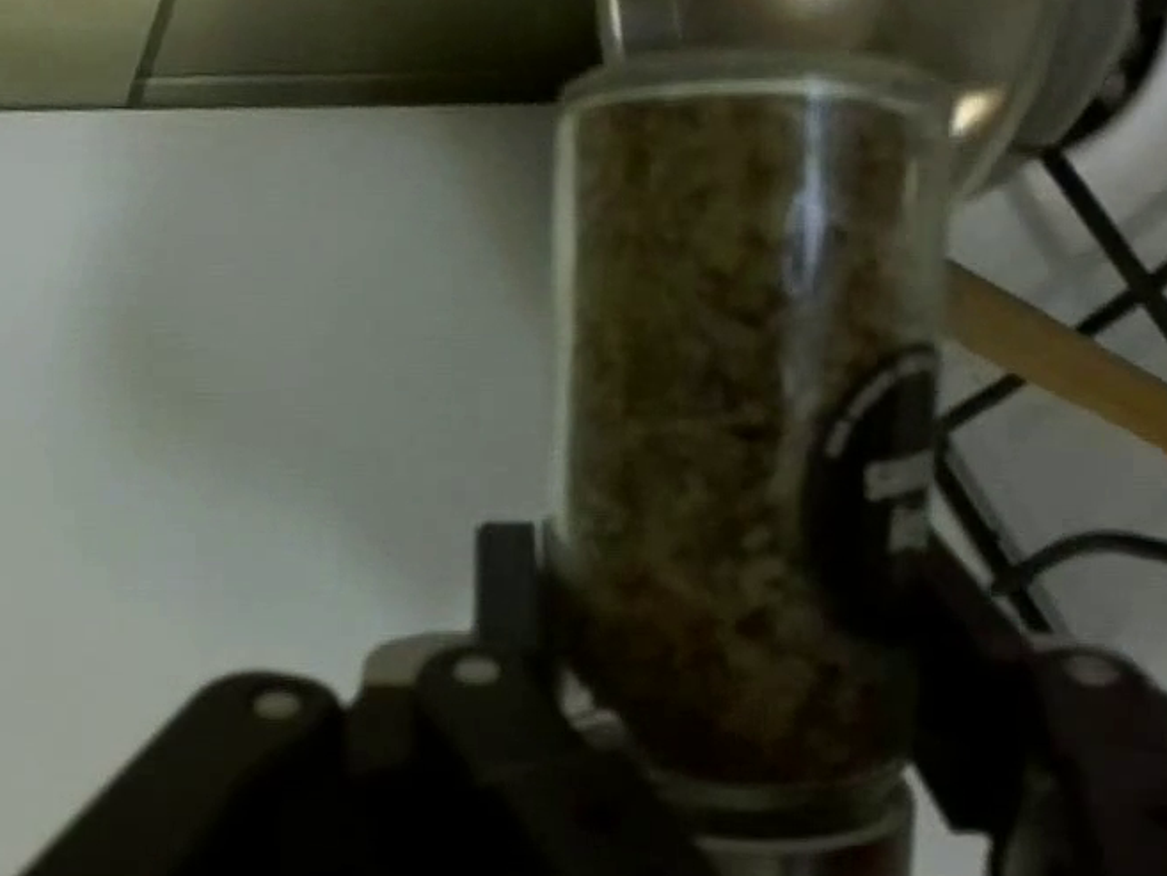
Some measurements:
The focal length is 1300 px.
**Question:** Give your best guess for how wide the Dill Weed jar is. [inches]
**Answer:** 1.6 inches.

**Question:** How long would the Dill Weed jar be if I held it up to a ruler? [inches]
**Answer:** 3.1 inches.

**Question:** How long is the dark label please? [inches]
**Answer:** 1.1 inches.

